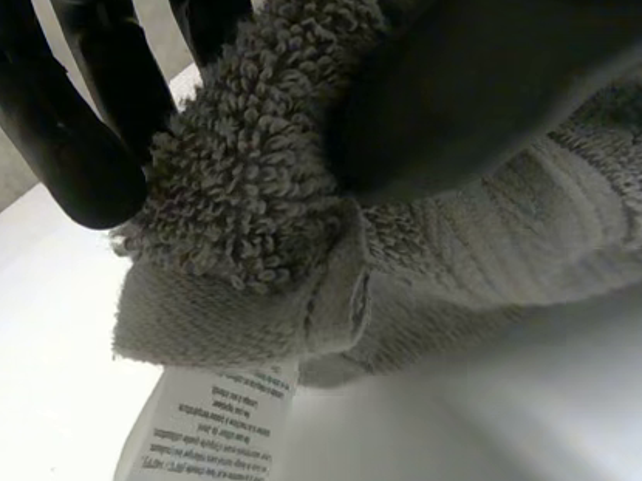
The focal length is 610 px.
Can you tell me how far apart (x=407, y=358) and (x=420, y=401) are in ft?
0.059

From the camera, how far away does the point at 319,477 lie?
22.5 centimetres

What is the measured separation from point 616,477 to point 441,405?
5.9cm

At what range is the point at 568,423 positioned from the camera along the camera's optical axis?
0.654 ft

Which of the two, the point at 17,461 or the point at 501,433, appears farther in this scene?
the point at 17,461

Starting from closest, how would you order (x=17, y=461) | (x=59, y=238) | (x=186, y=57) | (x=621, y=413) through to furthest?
1. (x=621, y=413)
2. (x=17, y=461)
3. (x=59, y=238)
4. (x=186, y=57)

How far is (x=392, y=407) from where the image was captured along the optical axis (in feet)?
0.760

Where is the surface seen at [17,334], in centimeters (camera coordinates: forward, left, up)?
(41.2, 21.4, -6.7)

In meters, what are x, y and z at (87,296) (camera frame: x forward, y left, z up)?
(0.402, 0.159, -0.038)

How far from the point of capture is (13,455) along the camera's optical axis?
0.319 meters

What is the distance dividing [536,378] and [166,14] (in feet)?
1.891

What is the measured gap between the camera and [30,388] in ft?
1.171

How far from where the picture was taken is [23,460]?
1.021ft

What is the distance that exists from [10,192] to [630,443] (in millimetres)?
635

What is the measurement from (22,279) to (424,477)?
39.3cm

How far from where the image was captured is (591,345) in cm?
21.4

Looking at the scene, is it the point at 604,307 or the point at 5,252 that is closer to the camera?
the point at 604,307

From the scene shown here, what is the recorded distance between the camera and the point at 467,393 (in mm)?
222

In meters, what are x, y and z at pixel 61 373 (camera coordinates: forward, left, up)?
(0.352, 0.155, -0.080)

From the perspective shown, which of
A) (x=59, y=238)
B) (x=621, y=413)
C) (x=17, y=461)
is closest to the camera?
(x=621, y=413)

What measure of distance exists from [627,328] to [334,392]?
0.357 ft

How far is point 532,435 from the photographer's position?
202 millimetres
